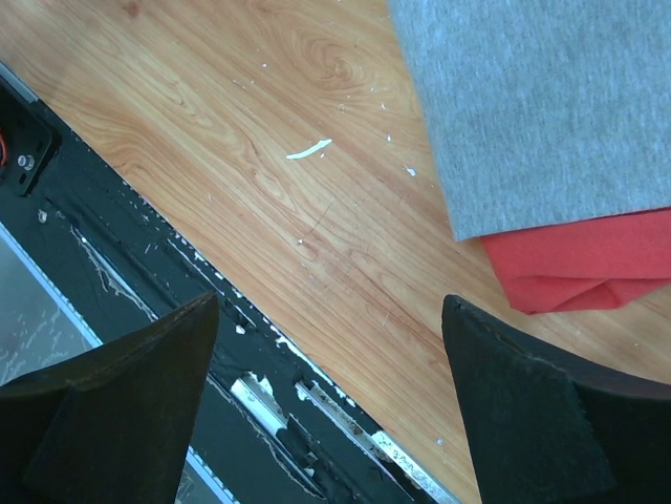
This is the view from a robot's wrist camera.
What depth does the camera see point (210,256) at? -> It's 30.3 centimetres away.
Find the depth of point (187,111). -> 31.2 centimetres or so.
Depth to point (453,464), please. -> About 24.0 centimetres from the camera.
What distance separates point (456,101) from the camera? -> The depth is 21.1 centimetres.
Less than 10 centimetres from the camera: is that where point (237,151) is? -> No.
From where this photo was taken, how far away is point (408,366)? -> 25.0 centimetres from the camera.
